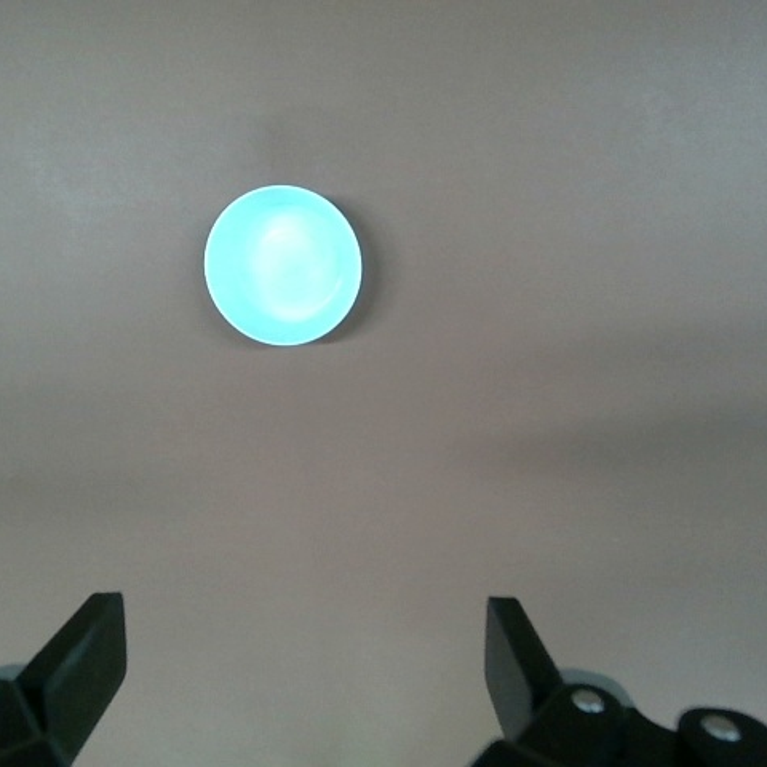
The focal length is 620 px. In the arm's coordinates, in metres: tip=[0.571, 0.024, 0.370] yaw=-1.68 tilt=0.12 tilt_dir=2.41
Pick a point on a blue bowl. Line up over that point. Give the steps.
Blue bowl: at (282, 248)
Where the gripper would land: (366, 363)
Offset right in the image ≈ -0.068 m
Offset up in the image ≈ 0.095 m
Image right, in the arm's axes = (cos(yaw), sin(yaw)) = (cos(-1.68), sin(-1.68)) = (-0.109, -0.994)
Image up, in the arm's axes = (-sin(yaw), cos(yaw)) = (0.994, -0.109)
Move = offset right · image right + offset up · image up = -0.068 · (-0.109, -0.994) + 0.095 · (0.994, -0.109) = (0.102, 0.057) m
Goal = tip + move = (0.571, 0.024) + (0.102, 0.057) = (0.673, 0.081) m
Length of the move = √(0.102² + 0.057²) = 0.117 m
Lined up before the move (within 0.02 m)? 0.117 ≥ 0.02, so no
